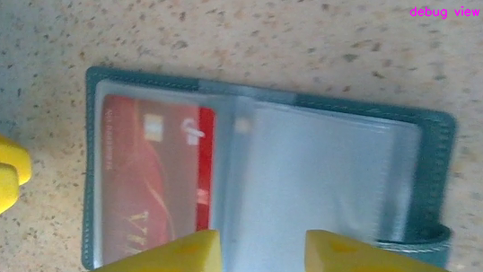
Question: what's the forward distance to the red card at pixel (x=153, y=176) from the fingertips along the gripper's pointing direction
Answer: 52 mm

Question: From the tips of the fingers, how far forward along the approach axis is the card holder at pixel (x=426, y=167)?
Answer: 37 mm

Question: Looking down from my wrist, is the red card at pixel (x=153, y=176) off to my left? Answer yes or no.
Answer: yes

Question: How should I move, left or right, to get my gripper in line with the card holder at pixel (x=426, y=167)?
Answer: right

